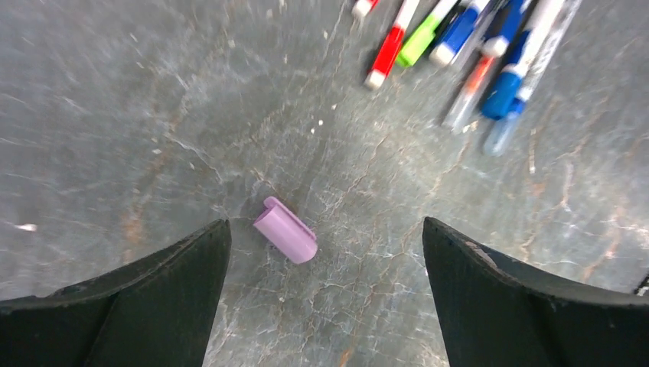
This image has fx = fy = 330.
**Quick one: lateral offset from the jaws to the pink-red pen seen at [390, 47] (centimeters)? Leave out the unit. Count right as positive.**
4.1

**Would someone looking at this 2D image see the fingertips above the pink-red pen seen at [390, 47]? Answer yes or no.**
No.

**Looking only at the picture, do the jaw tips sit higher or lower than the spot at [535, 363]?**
Higher.

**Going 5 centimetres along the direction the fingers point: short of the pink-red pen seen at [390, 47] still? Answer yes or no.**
Yes.

